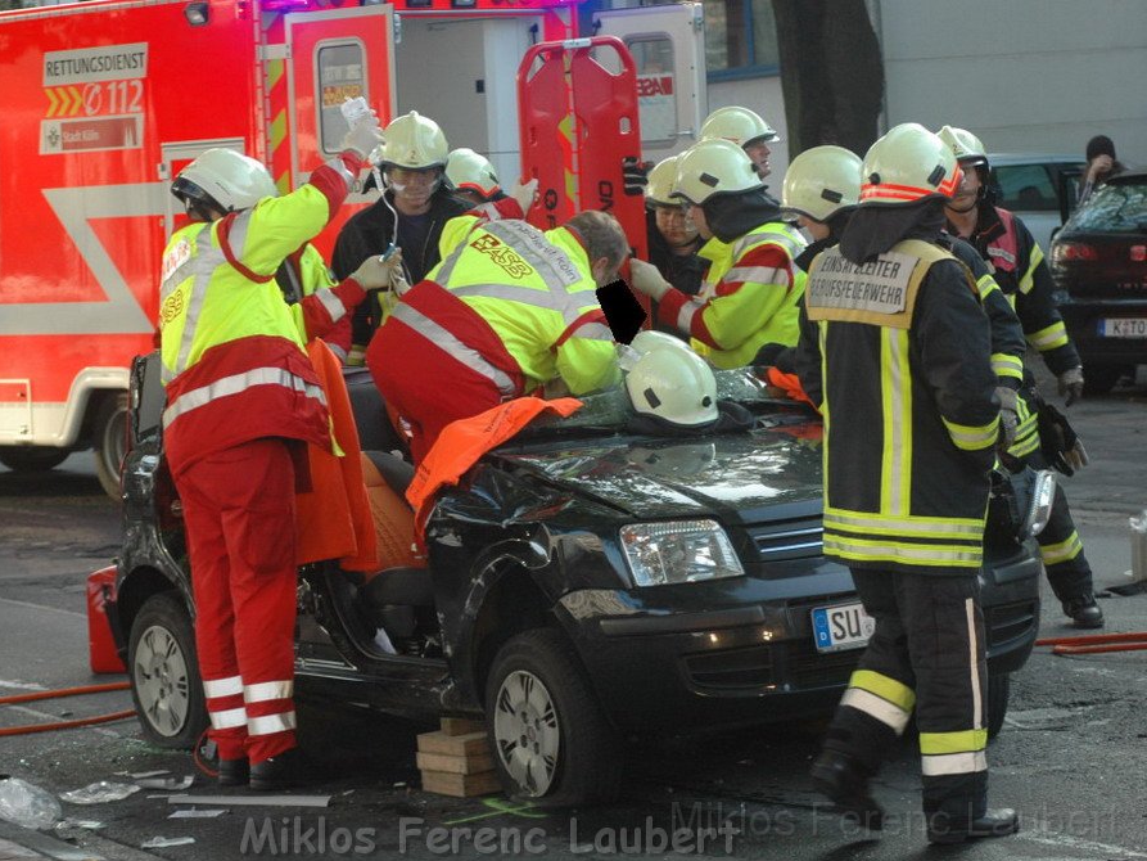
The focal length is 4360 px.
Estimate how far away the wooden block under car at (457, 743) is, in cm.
1305.1
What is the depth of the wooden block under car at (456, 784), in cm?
1307.0
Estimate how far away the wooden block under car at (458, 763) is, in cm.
1303.9
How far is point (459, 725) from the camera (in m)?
13.27
